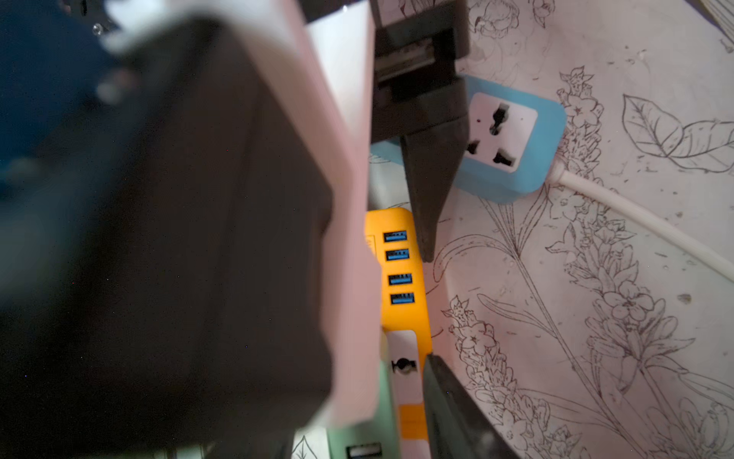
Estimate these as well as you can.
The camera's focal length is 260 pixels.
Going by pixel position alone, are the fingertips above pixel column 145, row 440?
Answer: Yes.
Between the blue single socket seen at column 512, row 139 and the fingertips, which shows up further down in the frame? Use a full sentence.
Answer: The fingertips are further down in the frame.
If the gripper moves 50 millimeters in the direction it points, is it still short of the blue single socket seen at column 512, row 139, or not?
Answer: Yes.
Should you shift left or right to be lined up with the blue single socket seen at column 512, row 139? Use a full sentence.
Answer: To grasp the blue single socket seen at column 512, row 139, the jaws have to slide right.
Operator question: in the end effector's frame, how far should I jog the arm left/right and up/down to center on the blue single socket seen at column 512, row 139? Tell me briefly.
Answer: The gripper should go 80 millimeters right and 65 millimeters up.
